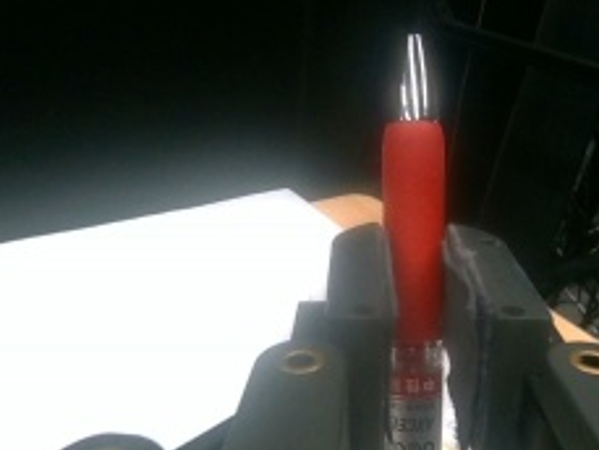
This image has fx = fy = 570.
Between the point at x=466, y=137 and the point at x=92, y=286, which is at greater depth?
point at x=466, y=137

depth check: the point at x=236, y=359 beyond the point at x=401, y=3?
nope

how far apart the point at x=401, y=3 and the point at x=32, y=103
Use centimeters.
81.2

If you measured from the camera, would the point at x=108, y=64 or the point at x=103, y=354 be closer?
point at x=103, y=354

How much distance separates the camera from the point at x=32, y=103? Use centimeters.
99.0

